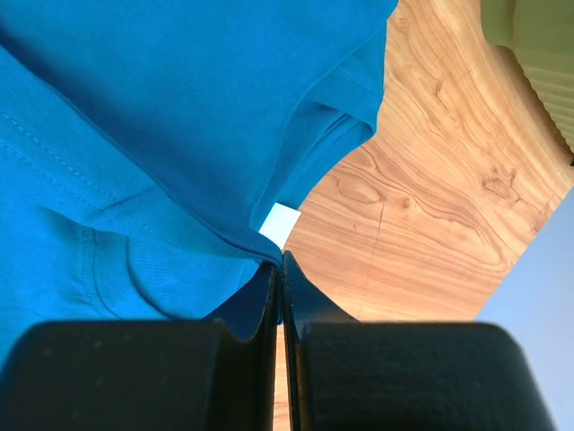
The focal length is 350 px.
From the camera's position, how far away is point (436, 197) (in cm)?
27.6

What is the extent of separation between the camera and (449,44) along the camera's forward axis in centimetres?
21.0

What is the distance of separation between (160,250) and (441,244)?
250 mm

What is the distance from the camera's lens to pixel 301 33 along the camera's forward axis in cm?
14.8

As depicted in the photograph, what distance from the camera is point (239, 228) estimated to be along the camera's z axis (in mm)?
164

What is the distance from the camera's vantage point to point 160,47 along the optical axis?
127mm

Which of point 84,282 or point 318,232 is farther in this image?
point 318,232

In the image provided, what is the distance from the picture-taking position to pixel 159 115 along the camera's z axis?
139mm

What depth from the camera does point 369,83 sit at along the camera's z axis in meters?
0.18

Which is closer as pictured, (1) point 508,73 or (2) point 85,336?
(2) point 85,336

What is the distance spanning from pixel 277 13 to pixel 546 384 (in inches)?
19.84

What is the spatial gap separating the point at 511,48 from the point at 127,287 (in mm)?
259

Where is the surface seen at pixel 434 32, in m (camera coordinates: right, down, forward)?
(0.088, -0.105, 0.200)

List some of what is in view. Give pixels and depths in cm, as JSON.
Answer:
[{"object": "small white tag", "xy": [282, 223], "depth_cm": 19.9}]

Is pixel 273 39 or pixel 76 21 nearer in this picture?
pixel 76 21

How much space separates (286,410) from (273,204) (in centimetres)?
12.5

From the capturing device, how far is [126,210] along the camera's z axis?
0.14 m

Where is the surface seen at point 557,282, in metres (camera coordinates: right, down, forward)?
(0.348, 0.087, 0.434)
